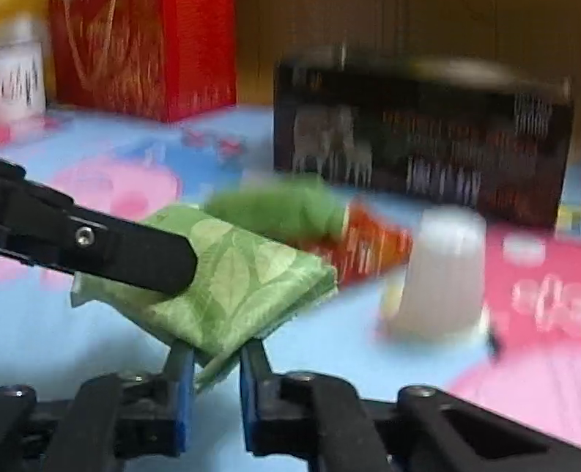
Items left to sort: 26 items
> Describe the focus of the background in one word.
Blurry
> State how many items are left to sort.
There are 26 items left to sort.
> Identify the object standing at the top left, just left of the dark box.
It is a red box.
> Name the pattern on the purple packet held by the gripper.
The packet is green, with leaves.
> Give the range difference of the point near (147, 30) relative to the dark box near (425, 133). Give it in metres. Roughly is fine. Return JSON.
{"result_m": 0.15}
